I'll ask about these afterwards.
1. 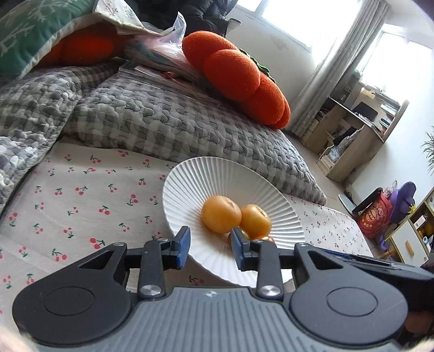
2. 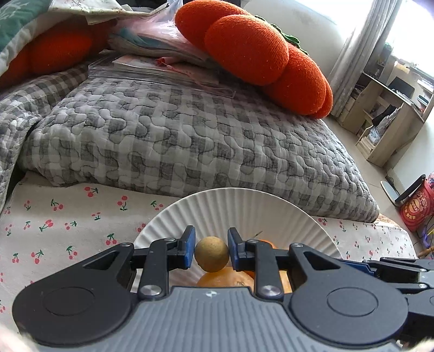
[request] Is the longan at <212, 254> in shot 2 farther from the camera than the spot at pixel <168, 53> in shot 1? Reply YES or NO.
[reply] NO
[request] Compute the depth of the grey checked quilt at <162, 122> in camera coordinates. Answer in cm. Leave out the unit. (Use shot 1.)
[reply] 30.8
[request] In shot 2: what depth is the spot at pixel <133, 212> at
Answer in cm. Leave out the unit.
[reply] 19.8
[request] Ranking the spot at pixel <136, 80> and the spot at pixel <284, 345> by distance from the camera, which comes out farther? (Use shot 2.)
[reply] spot at pixel <136, 80>
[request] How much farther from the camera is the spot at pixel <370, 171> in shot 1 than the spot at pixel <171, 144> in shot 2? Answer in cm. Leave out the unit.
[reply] 137.4
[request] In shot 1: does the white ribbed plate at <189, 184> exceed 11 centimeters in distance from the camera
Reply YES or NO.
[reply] YES
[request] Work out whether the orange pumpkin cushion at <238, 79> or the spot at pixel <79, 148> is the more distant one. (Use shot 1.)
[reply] orange pumpkin cushion at <238, 79>
